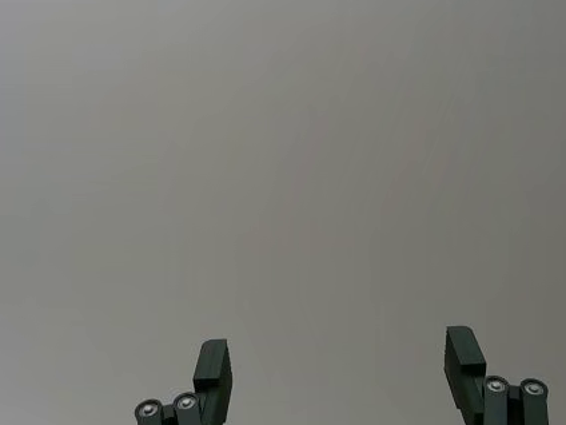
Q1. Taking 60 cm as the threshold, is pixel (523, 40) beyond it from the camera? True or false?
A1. False

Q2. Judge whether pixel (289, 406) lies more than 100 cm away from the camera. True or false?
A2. False

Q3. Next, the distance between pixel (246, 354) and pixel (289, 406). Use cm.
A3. Approximately 5.0 cm.

